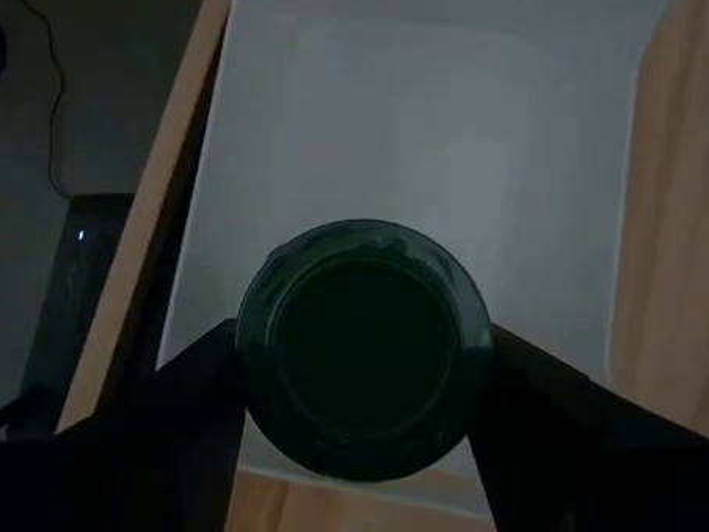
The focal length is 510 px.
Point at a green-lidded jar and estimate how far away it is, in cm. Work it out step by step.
Location: (364, 322)
Endpoints: (364, 220), (364, 480)
Span in the image = 480 - 220 = 260 px
Physical span ≈ 4.3 cm
Distance = focal length * physical span / span in the image = 510 * 4.3 / 260 = 8.4 cm
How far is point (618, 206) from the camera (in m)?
0.220
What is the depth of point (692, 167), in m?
0.221
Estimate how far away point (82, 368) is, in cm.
22.6
